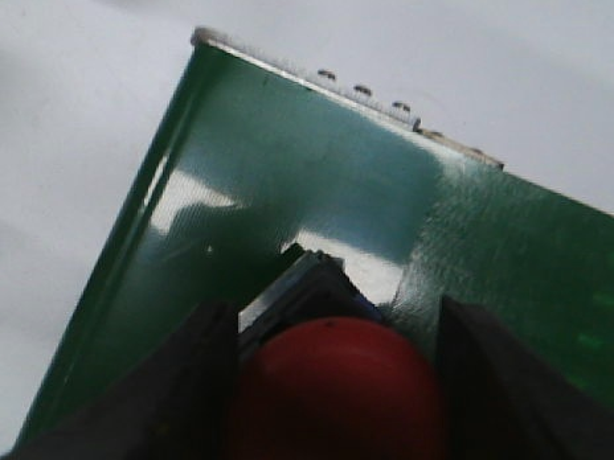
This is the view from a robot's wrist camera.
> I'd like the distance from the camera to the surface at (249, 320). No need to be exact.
17 centimeters
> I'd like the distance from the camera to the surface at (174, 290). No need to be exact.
21 centimeters
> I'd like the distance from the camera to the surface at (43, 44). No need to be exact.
27 centimeters
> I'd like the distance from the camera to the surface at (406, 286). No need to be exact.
21 centimeters
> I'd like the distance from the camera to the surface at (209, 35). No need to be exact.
21 centimeters
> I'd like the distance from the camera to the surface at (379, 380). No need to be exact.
11 centimeters
